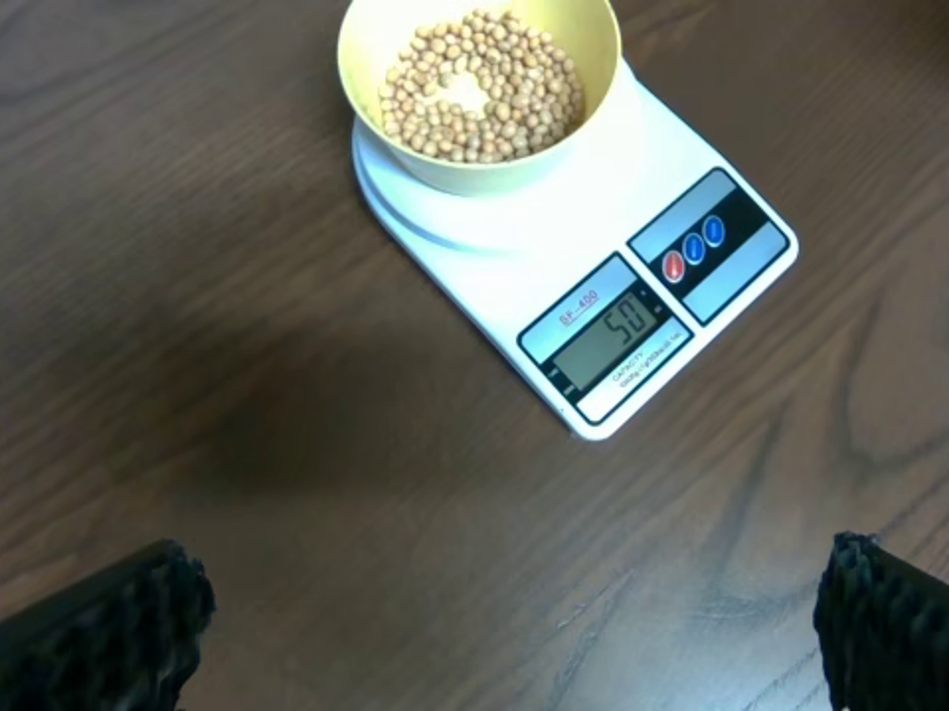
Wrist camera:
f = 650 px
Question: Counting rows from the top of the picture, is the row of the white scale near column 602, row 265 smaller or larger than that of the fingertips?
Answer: Smaller

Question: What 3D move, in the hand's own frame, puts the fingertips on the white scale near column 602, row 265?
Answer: Right 4.1 cm, down 2.4 cm, forward 22.4 cm

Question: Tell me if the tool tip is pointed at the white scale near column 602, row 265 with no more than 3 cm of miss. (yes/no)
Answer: No

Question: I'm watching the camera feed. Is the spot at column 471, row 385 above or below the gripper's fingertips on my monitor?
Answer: Above

